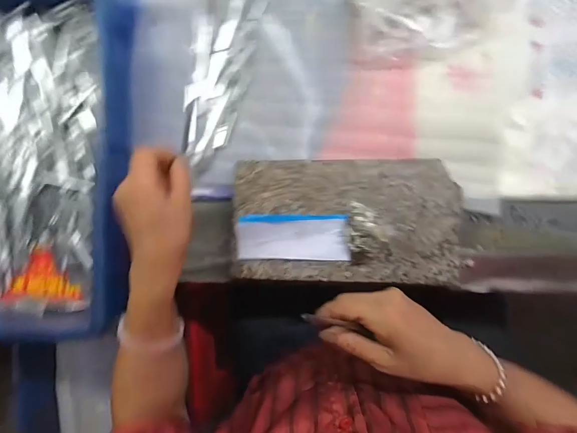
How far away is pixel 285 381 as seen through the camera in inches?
15.53

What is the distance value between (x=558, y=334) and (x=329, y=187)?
1.101 m

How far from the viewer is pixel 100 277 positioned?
0.359 m

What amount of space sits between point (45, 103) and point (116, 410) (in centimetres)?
38.2

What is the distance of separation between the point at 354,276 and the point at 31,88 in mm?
471

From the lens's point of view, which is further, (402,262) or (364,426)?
(402,262)

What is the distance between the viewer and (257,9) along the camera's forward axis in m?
0.425

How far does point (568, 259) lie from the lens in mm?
365

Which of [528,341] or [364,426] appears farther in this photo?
[528,341]

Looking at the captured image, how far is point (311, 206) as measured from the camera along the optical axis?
372 mm

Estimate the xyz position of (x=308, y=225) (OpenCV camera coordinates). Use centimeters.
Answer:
(2.2, 1.0, 37.2)

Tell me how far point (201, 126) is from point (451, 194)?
30.4 centimetres

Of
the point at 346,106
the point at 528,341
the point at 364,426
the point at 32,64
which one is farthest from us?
the point at 528,341

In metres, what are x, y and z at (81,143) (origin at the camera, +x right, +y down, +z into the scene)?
(-0.264, -0.094, 0.430)

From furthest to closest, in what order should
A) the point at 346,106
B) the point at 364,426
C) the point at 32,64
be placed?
the point at 32,64 > the point at 346,106 > the point at 364,426

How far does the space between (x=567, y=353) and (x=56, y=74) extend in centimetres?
141.4

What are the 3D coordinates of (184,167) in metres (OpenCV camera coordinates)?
(-0.107, -0.050, 0.347)

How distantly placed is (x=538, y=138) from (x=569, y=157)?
1.44 inches

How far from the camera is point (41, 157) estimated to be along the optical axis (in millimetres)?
431

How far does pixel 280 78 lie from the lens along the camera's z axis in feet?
1.379

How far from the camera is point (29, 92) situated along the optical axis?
0.438 metres

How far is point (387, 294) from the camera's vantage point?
30.3 centimetres

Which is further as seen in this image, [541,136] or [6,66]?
[6,66]
